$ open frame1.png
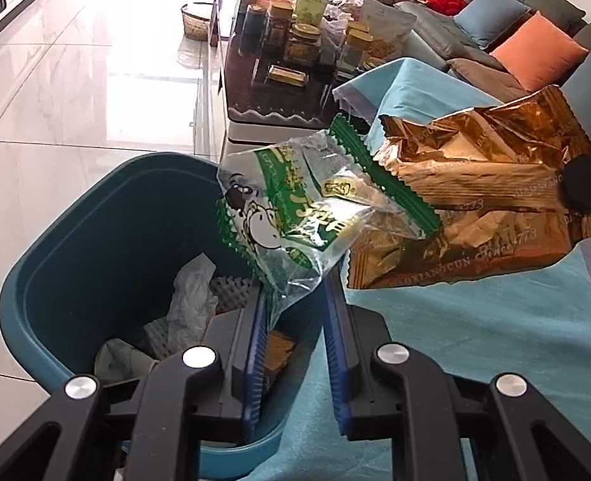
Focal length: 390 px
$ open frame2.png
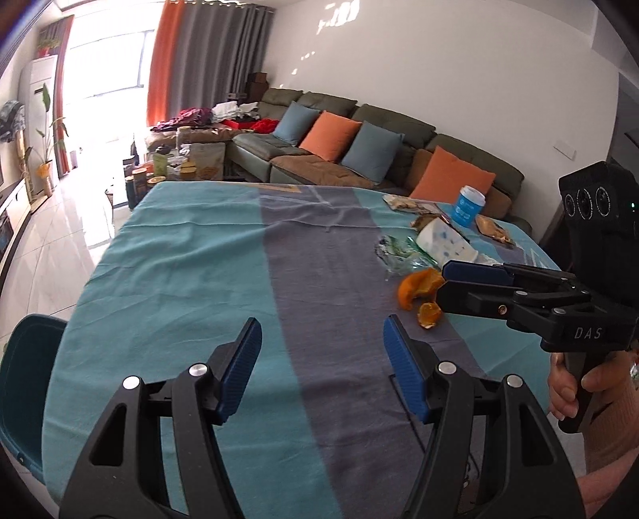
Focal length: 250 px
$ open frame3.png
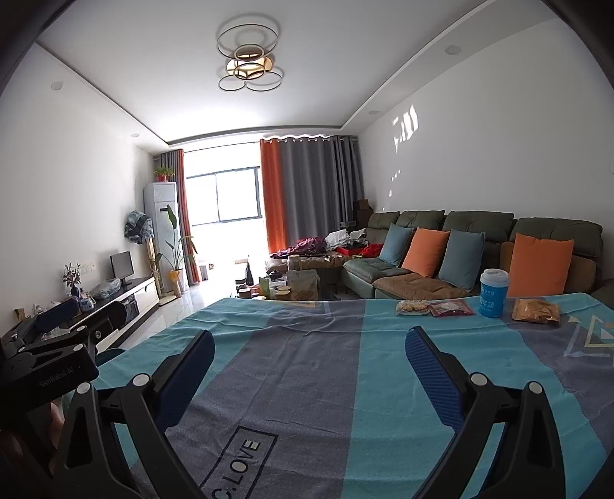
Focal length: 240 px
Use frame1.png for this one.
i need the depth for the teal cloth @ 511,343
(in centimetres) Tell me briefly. 20.3 centimeters from the camera.
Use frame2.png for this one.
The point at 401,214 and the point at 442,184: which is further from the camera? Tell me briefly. The point at 442,184 is further.
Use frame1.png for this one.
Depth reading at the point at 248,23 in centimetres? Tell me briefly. Estimated at 101.5 centimeters.
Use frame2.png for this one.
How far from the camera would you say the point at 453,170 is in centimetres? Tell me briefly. That's 120.2 centimeters.
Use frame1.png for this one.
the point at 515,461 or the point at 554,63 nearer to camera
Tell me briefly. The point at 515,461 is closest.
